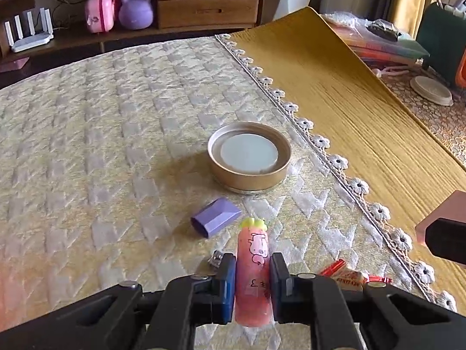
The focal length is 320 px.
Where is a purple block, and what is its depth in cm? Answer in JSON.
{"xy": [216, 220], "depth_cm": 24.1}
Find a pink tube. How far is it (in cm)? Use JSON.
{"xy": [251, 275], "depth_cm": 13.1}
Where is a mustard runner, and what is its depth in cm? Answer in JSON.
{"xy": [363, 111], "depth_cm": 39.9}
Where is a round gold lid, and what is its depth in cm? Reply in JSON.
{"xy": [249, 156], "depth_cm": 28.8}
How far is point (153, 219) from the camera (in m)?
0.254
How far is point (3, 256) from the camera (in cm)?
20.8
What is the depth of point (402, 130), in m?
0.381
